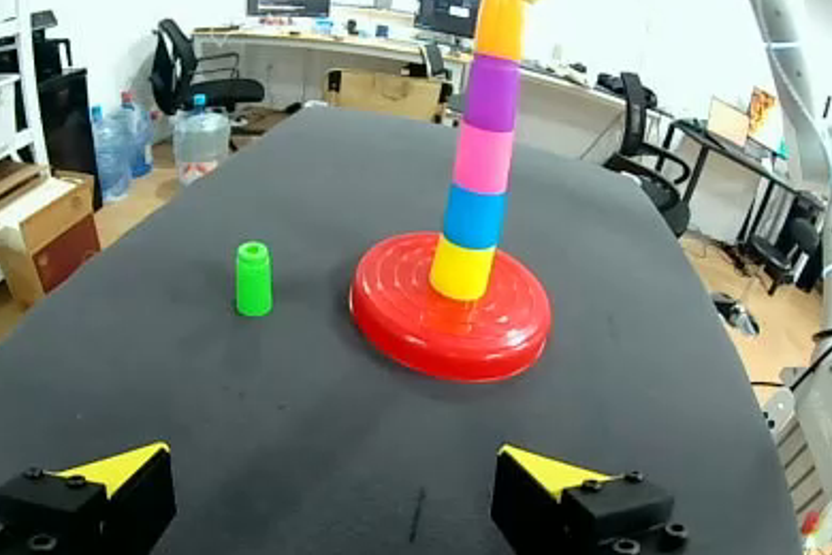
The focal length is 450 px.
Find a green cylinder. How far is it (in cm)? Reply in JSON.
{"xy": [252, 255], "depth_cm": 33.3}
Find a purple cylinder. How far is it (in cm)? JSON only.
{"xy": [496, 77], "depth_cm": 25.6}
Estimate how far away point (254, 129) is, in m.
2.55
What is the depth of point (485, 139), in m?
0.28
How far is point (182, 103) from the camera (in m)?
2.19
